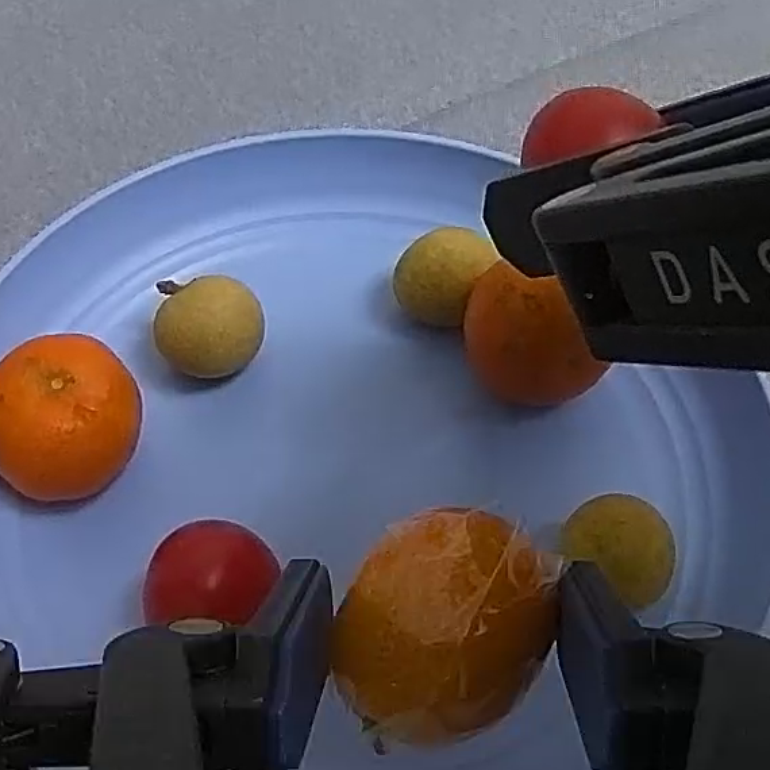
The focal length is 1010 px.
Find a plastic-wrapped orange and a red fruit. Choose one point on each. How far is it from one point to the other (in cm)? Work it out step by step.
Plastic-wrapped orange: at (443, 640), depth ≈ 13.3 cm
Red fruit: at (210, 572), depth ≈ 18.9 cm
Difference in the image plane ≈ 4.6 cm
Depth difference = 18.9 - 13.3 = 5.6 cm
Straight-line distance = √(difference in the image plane² + depth difference²) = √(4.6² + 5.6²) = 7.2 cm
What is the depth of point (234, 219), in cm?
27.2
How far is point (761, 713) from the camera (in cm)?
8.3
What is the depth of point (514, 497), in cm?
23.7
